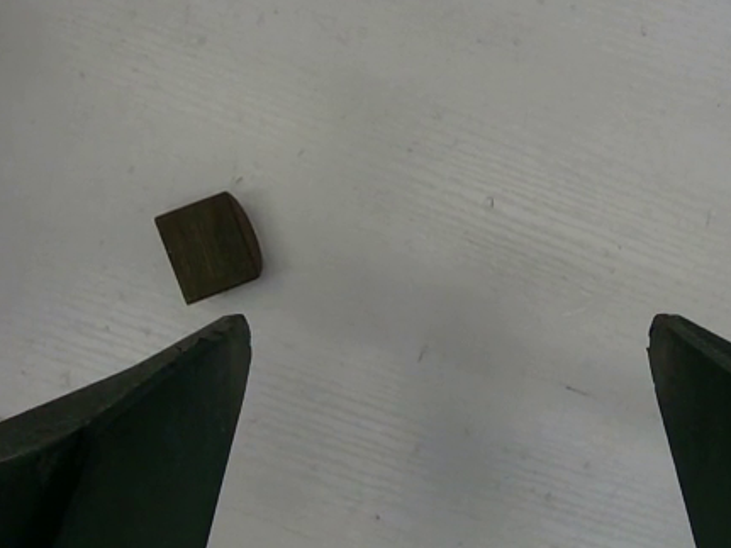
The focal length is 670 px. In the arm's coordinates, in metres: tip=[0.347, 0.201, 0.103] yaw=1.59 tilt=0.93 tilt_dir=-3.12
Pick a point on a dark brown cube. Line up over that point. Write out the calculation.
Dark brown cube: at (206, 234)
Where the gripper would land: (457, 297)
Offset right in the picture ≈ -0.094 m
Offset up in the picture ≈ 0.023 m
Picture right, in the arm's axes = (cos(yaw), sin(yaw)) = (cos(1.59), sin(1.59)) = (-0.019, 1.000)
Picture up, in the arm's axes = (-sin(yaw), cos(yaw)) = (-1.000, -0.019)
Move = offset right × picture right + offset up × picture up = -0.094 × (-0.019, 1.000) + 0.023 × (-1.000, -0.019) = (-0.021, -0.094) m
Target = tip + move = (0.347, 0.201) + (-0.021, -0.094) = (0.326, 0.107) m
Length of the move = √((-0.021)² + (-0.094)²) = 0.096 m
Lined up before the move (within 0.02 m)? 0.096 ≥ 0.02, so no
